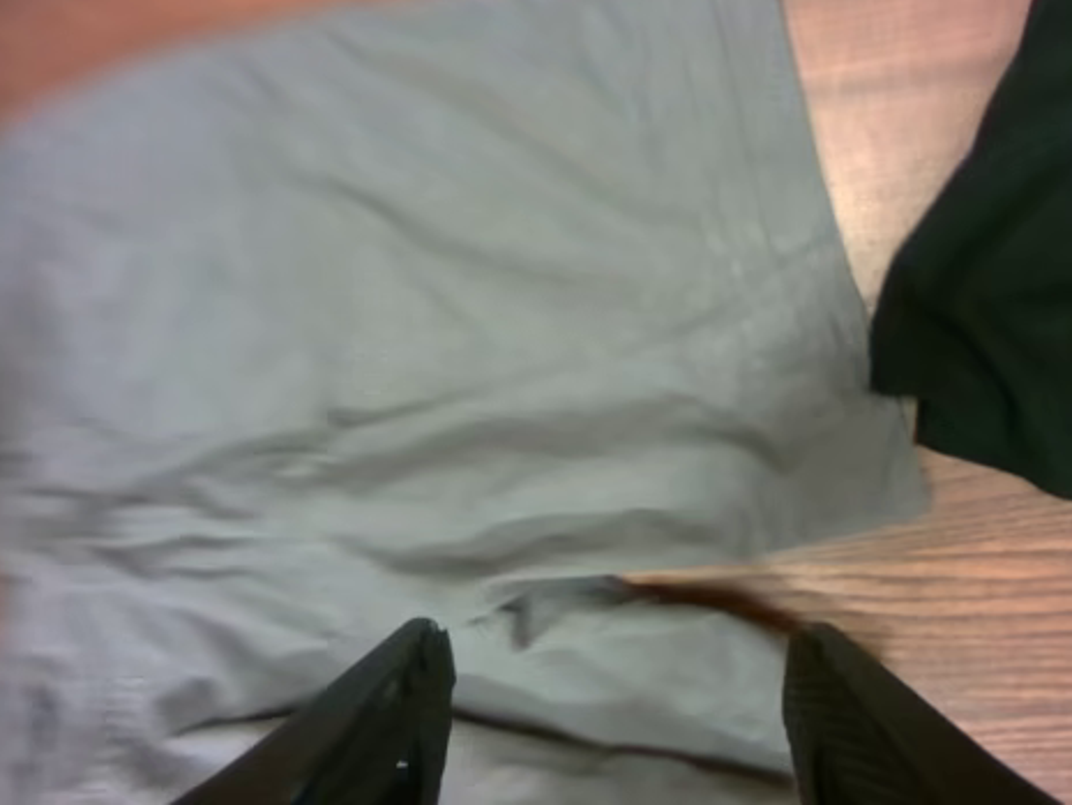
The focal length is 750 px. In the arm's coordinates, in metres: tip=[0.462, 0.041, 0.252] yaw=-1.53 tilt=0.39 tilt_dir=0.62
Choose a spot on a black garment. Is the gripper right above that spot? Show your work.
Black garment: pixel (1066, 319)
Going straight down, the gripper lands at: (742, 408)
Offset right in the image ≈ 0.127 m
Offset up in the image ≈ 0.042 m
Image right, in the arm's axes = (cos(yaw), sin(yaw)) = (cos(-1.53), sin(-1.53)) = (0.041, -0.999)
Image up, in the arm's axes = (-sin(yaw), cos(yaw)) = (0.999, 0.041)
Move = offset right · image right + offset up · image up = 0.127 · (0.041, -0.999) + 0.042 · (0.999, 0.041) = (0.047, -0.125) m
Goal = tip + move = (0.462, 0.041) + (0.047, -0.125) = (0.509, -0.084) m
Distance to move = √(0.047² + (-0.125)²) = 0.134 m
Lined up (within 0.02 m)? 0.134 ≥ 0.02, so no
